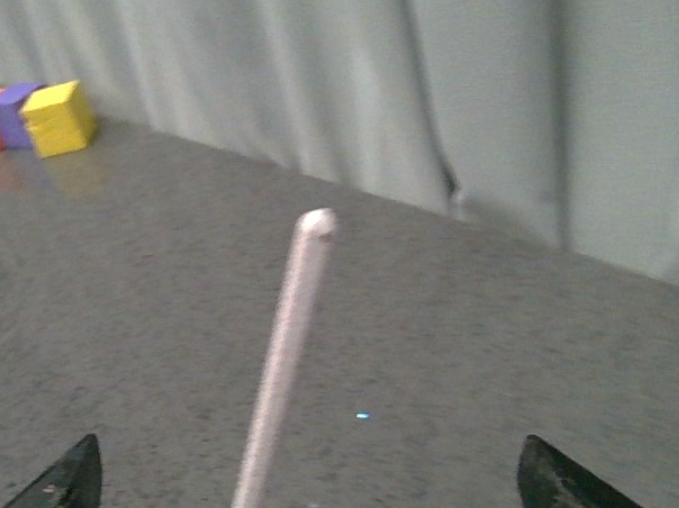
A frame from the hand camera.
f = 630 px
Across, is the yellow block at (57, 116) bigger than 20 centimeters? No
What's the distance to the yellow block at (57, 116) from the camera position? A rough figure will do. About 70 centimeters from the camera.
